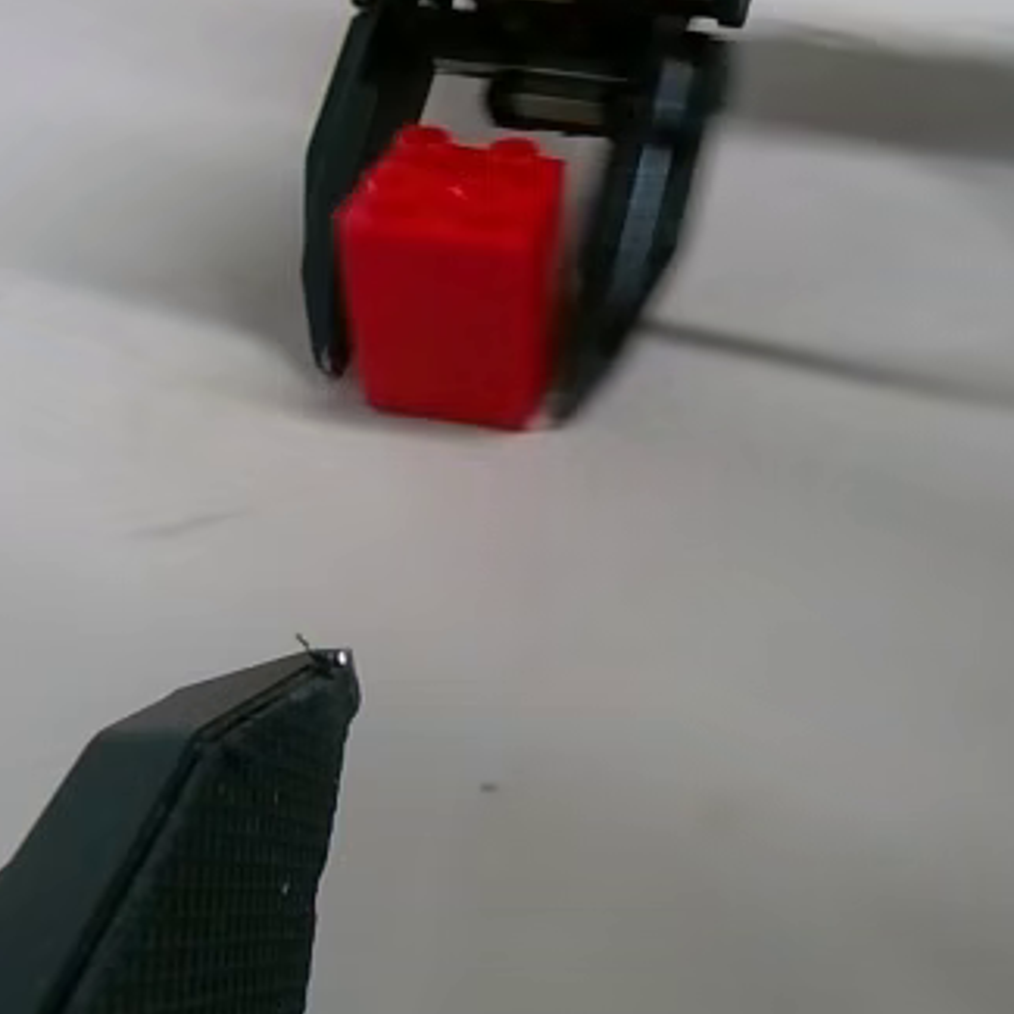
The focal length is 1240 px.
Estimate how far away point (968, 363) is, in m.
0.252
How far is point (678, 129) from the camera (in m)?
0.227
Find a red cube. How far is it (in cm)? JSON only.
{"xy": [450, 226], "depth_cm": 20.1}
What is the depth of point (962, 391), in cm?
24.5
